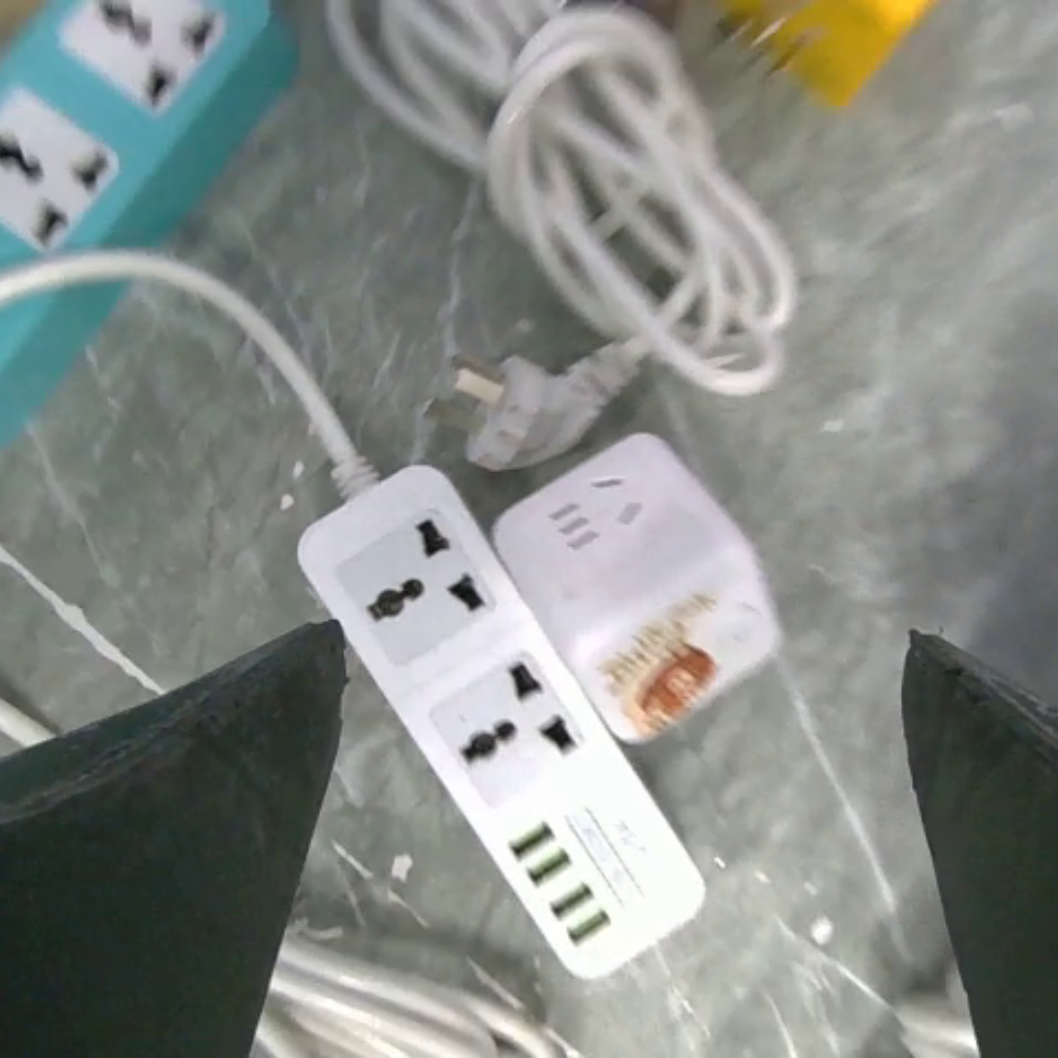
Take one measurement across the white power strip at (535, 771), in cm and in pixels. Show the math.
True span ≈ 15.8 cm
Endpoints: (357, 496), (648, 946)
Span in the image = √((648 − 357)² + (946 − 496)²) = 536 px
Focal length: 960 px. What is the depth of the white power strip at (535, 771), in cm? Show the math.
Distance from the camera = focal length × true span ÷ span in the image = 960 × 15.8 ÷ 536 = 28.3 cm
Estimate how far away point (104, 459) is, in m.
0.291
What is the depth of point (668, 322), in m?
0.291
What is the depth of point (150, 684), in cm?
29.3
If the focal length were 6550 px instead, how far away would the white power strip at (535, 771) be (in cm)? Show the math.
Distance from the camera = focal length × true span ÷ span in the image = 6550 × 15.8 ÷ 536 = 193.1 cm
